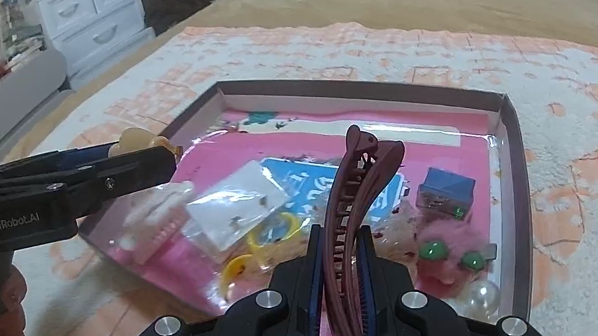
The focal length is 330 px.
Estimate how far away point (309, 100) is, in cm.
32.2
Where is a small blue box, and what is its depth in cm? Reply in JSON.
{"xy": [445, 193], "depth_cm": 17.4}
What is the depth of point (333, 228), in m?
0.106
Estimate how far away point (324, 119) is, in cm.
31.6
